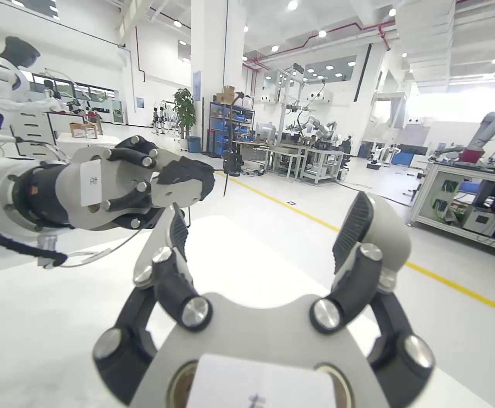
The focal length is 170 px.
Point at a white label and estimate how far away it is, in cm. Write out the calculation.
Position in the image: (89, 181)
Edge pixels: (90, 160), (91, 205)
Size in pixels = sqrt((91 - 90)^2 + (205 - 160)^2) = 45 px
Physical size: about 3.8 cm
Depth = focal length * physical size / size in pixels = 170 * 3.8 / 45 = 14.4 cm
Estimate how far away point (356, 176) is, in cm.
505.9
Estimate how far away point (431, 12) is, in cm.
335.7
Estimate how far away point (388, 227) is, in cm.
7.5
